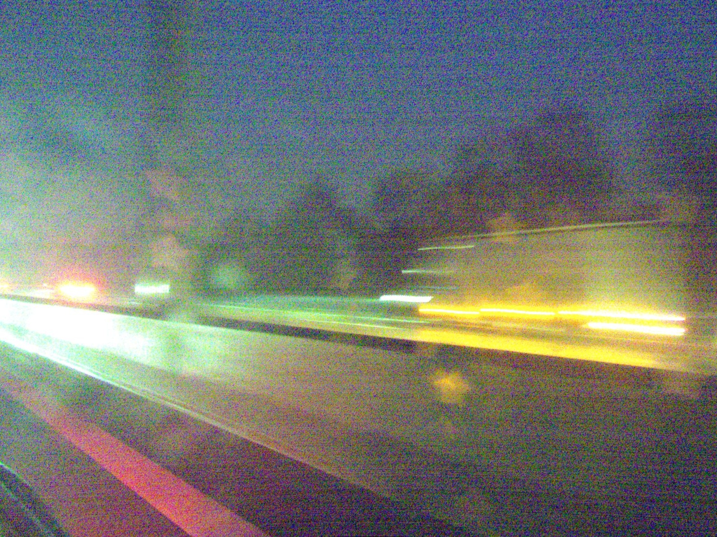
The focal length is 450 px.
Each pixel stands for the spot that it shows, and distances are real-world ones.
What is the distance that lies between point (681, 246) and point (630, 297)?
1882mm

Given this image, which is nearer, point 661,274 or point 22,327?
point 22,327

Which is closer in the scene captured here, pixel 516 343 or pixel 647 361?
pixel 647 361

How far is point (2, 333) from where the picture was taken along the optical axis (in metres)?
11.7

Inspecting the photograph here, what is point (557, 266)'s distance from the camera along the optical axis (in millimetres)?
14334

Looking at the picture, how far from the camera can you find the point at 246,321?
826 centimetres

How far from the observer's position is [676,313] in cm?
1207

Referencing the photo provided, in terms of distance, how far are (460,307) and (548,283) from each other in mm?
3562

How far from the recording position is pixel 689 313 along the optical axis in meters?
11.9

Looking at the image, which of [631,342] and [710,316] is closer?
[710,316]

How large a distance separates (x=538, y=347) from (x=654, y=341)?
3.29 meters

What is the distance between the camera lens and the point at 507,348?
1535 centimetres

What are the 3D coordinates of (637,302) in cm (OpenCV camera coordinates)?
(813, 96, 1273)

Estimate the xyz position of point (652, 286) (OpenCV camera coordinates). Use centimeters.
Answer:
(843, 50, 1251)

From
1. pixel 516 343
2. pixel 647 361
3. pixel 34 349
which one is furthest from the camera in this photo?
pixel 516 343

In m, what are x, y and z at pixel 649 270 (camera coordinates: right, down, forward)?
(8.37, 0.04, 12.58)

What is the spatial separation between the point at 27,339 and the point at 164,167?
10705 mm

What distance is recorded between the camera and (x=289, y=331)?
53.3 ft

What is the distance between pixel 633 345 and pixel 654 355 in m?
0.55

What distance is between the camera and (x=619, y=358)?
13038mm

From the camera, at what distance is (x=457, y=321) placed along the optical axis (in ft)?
56.2

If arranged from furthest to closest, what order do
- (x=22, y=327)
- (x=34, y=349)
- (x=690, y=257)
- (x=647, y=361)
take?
1. (x=647, y=361)
2. (x=690, y=257)
3. (x=22, y=327)
4. (x=34, y=349)

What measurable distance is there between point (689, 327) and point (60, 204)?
15.0 metres
